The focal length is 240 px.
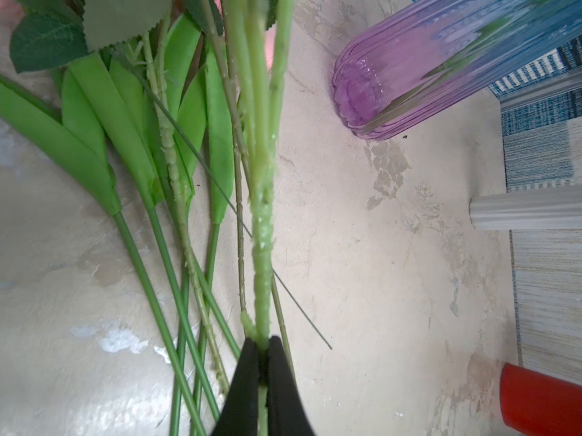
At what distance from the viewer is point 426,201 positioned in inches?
15.18

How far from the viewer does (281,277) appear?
0.695ft

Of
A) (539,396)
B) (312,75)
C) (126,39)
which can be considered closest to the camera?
(126,39)

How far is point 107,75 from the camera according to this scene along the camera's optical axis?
11.7 centimetres

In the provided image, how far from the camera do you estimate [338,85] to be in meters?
0.258

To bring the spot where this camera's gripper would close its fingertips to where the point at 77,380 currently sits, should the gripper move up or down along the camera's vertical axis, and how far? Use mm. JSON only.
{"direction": "down", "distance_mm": 35}

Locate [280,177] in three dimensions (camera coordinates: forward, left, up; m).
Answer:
(0.219, 0.011, 0.034)

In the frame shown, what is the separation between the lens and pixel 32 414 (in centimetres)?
11.1

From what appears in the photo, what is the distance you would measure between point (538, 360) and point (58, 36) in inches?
36.56

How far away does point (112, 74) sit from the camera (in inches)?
4.74

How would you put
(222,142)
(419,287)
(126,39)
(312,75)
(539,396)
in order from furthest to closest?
(539,396), (419,287), (312,75), (222,142), (126,39)

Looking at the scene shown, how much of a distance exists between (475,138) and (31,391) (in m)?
0.707

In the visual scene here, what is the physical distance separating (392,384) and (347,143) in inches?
10.43

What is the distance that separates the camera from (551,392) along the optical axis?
1.556 ft

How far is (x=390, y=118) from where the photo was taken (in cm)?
25.4

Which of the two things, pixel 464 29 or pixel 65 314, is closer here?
pixel 65 314

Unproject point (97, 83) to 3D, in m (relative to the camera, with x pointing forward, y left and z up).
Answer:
(0.116, 0.101, 0.066)

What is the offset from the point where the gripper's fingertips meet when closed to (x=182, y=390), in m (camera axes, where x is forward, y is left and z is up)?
(0.056, 0.060, -0.055)

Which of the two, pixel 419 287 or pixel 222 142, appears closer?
pixel 222 142

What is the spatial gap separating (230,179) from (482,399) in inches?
21.95

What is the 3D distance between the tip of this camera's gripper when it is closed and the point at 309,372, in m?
0.154

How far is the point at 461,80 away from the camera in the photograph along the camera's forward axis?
0.708 feet

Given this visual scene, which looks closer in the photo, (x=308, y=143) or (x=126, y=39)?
(x=126, y=39)

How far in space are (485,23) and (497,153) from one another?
0.560m

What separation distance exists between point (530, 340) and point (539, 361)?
4.0 cm

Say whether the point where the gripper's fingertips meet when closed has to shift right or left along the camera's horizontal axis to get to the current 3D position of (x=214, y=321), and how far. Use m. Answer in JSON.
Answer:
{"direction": "left", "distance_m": 0.046}

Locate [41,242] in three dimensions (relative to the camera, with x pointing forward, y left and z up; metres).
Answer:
(0.117, 0.132, -0.012)
